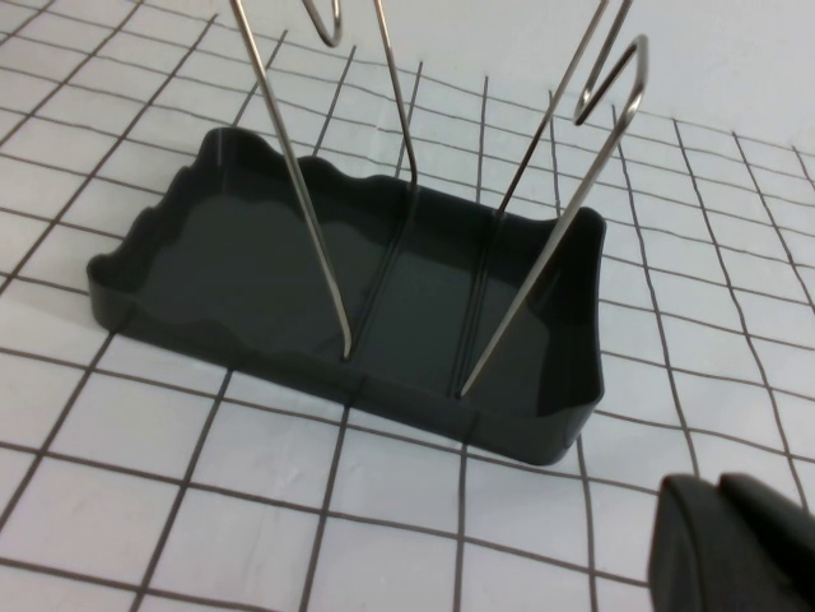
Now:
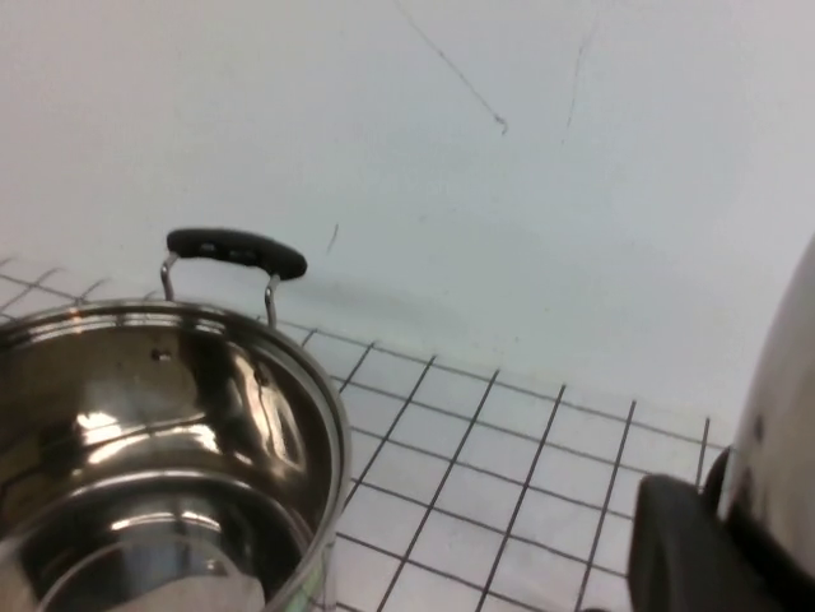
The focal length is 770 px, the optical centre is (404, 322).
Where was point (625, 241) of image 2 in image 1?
out of view
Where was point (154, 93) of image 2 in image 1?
out of view
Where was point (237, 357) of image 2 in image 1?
out of view
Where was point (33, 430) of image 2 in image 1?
out of view
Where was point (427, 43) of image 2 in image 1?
out of view
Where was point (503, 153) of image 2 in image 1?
out of view
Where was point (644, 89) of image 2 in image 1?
out of view
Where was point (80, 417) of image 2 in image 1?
out of view
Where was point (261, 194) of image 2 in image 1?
out of view
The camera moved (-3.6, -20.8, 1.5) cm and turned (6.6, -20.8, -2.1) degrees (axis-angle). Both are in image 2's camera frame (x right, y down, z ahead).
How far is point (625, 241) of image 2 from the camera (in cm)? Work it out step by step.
Match in image 1: out of view, so can't triangulate
Depth by eye ≈ 45.3 cm
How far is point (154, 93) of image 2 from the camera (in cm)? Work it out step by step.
Match in image 1: out of view, so can't triangulate
Depth by eye ≈ 50.2 cm
